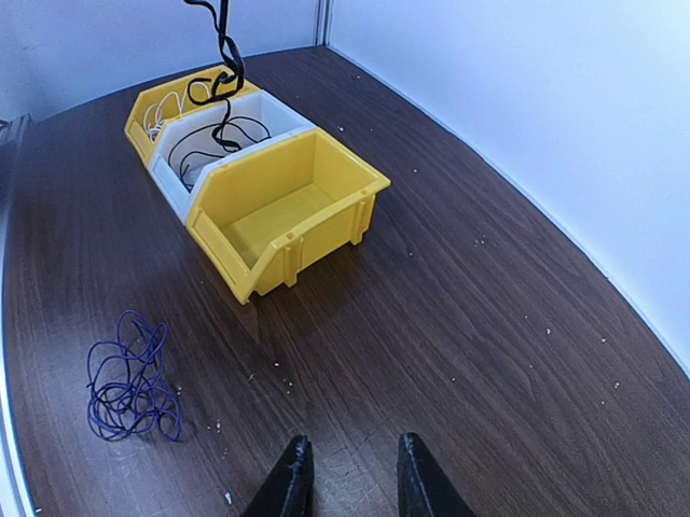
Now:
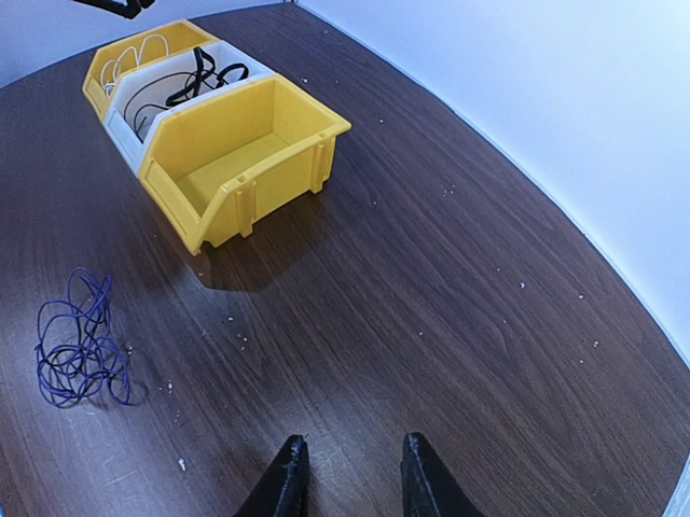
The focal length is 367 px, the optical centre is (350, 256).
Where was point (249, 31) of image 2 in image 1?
[284, 76]
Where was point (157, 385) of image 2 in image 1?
[206, 424]
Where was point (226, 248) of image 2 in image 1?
[272, 296]
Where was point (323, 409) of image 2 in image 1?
[363, 449]
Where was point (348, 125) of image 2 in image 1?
[388, 182]
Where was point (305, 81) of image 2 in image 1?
[341, 129]
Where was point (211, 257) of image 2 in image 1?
[257, 305]
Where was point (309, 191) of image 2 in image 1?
[350, 242]
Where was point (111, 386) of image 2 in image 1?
[160, 423]
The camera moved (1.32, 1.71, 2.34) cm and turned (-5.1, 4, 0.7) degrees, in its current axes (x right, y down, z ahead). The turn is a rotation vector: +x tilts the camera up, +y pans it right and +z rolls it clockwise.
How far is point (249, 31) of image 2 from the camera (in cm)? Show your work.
Match in image 1: (284, 76)
Lens distortion: too large to triangulate
Depth by eye ~ 58.8 cm
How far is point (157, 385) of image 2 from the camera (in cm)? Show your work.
Match in image 1: (206, 424)
Lens distortion: too large to triangulate
Depth by eye ~ 24.6 cm
